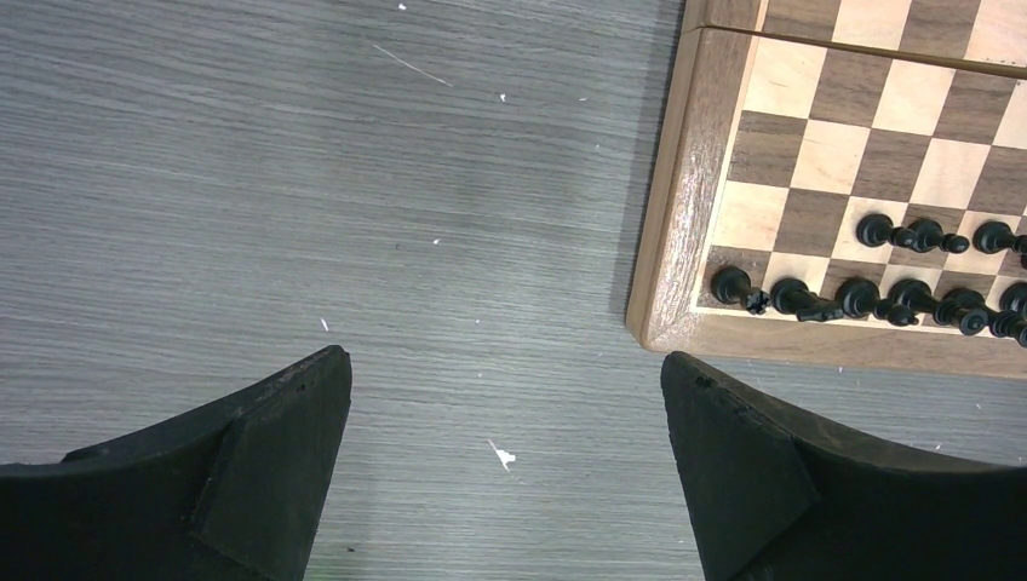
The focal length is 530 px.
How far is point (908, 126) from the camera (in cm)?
22.9
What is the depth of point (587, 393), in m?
0.285
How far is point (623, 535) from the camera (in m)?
0.318
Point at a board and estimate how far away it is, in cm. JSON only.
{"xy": [818, 136], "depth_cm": 22.7}
